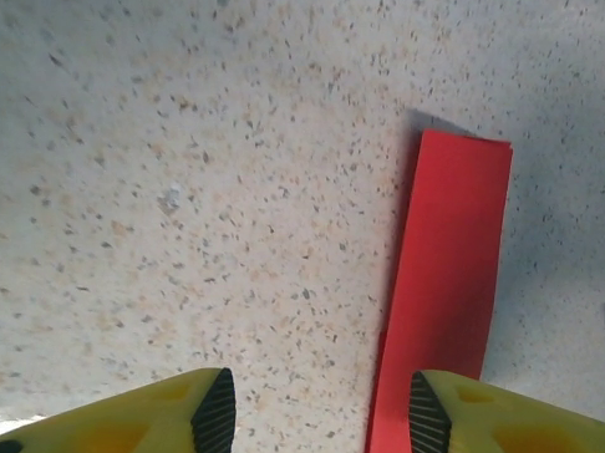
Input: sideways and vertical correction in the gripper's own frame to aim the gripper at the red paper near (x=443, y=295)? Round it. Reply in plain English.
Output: Go 7 cm right and 9 cm down.
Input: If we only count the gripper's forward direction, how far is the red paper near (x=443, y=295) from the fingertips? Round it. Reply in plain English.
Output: Around 15 cm forward.
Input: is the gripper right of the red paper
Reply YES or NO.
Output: NO
